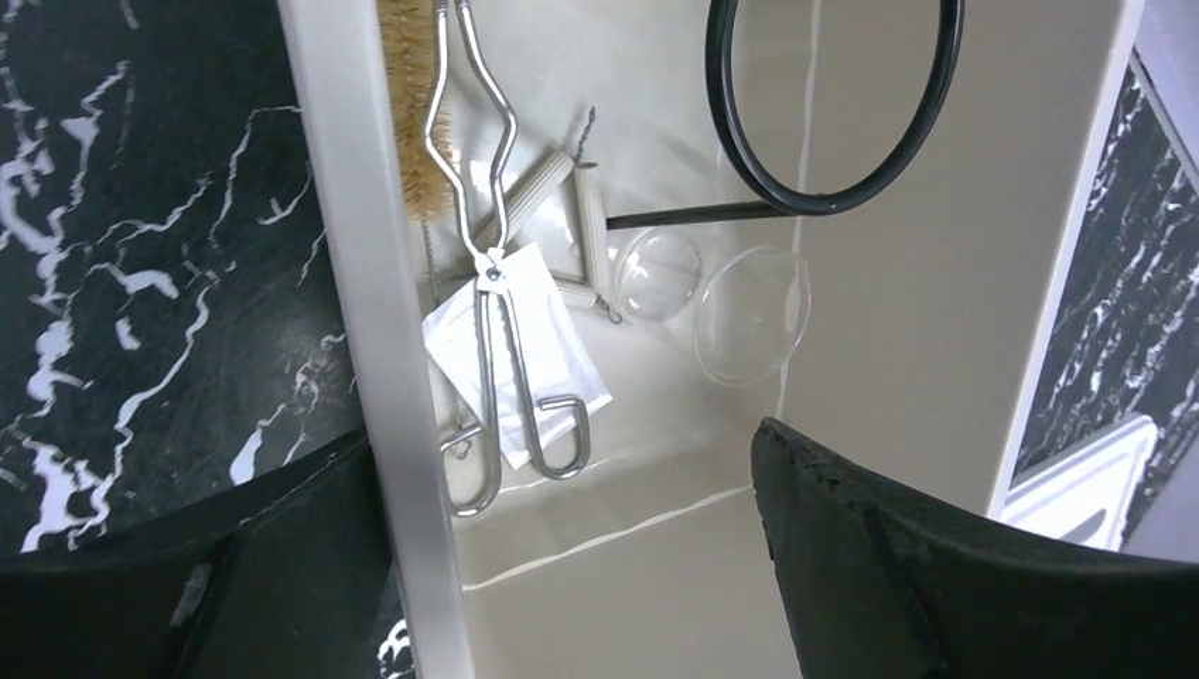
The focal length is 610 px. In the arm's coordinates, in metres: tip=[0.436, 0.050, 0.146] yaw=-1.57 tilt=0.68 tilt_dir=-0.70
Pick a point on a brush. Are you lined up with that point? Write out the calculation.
Brush: at (412, 126)
Where the gripper would land, going straight down: (449, 296)
Offset right in the picture ≈ -0.009 m
Offset up in the picture ≈ 0.064 m
Picture right, in the arm's axes = (cos(yaw), sin(yaw)) = (cos(-1.57), sin(-1.57)) = (0.001, -1.000)
Picture up, in the arm's axes = (-sin(yaw), cos(yaw)) = (1.000, 0.001)
Move = offset right × picture right + offset up × picture up = -0.009 × (0.001, -1.000) + 0.064 × (1.000, 0.001) = (0.064, 0.009) m
Goal = tip + move = (0.436, 0.050) + (0.064, 0.009) = (0.500, 0.059) m
Length of the move = √(0.064² + 0.009²) = 0.065 m
Lined up (within 0.02 m)? 0.065 ≥ 0.02, so no
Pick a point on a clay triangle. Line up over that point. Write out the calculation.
Clay triangle: at (580, 227)
Where the gripper would land, going straight down: (449, 296)
Offset right in the picture ≈ 0.058 m
Offset up in the picture ≈ 0.023 m
Picture right, in the arm's axes = (cos(yaw), sin(yaw)) = (cos(-1.57), sin(-1.57)) = (0.001, -1.000)
Picture up, in the arm's axes = (-sin(yaw), cos(yaw)) = (1.000, 0.001)
Move = offset right × picture right + offset up × picture up = 0.058 × (0.001, -1.000) + 0.023 × (1.000, 0.001) = (0.023, -0.058) m
Goal = tip + move = (0.436, 0.050) + (0.023, -0.058) = (0.459, -0.008) m
Length of the move = √(0.023² + (-0.058)²) = 0.062 m
Lined up before the move (within 0.02 m)? 0.062 ≥ 0.02, so no
